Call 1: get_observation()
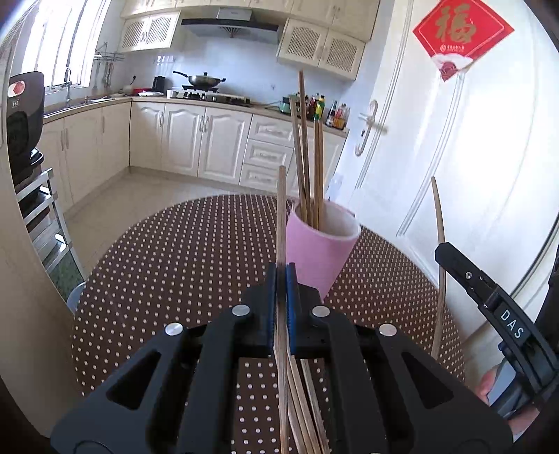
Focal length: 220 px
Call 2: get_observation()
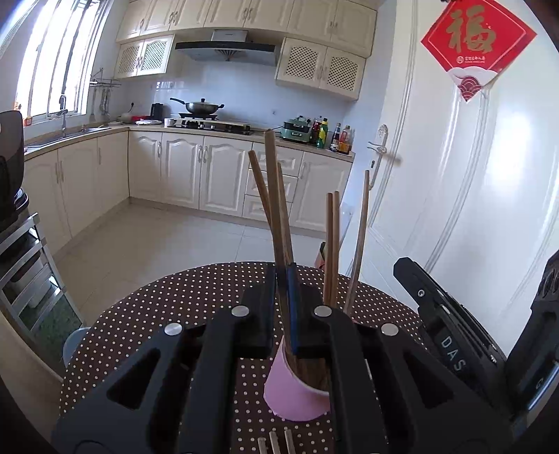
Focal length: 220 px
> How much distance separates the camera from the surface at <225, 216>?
185.1 cm
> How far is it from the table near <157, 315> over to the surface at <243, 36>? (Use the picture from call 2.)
198.9 cm
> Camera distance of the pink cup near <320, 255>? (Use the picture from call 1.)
21.0 cm
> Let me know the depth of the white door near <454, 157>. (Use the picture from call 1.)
39.7 cm
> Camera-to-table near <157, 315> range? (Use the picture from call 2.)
23.4 cm
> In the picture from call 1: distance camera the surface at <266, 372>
16.7 cm
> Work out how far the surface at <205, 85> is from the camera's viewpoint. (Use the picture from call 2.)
178.2 cm
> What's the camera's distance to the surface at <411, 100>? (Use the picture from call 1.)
53.2 cm
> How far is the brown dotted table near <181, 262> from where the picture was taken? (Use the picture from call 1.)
25.9 cm
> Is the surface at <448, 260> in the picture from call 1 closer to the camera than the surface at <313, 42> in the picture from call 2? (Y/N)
Y
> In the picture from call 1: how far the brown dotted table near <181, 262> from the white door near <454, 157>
61.1 cm
